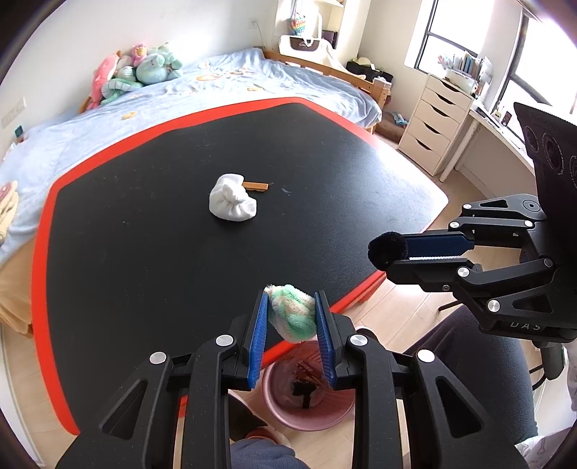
The nearer to the camera, of point <327, 268> and point <176, 309>, is point <176, 309>.
The nearer to the camera, of point <296, 106> and point <459, 192>, is point <296, 106>.
The nearer to the camera, of point <446, 201> and point <121, 184>, is point <121, 184>.
Along the camera's viewing axis, point <172, 166> is 31 cm out.
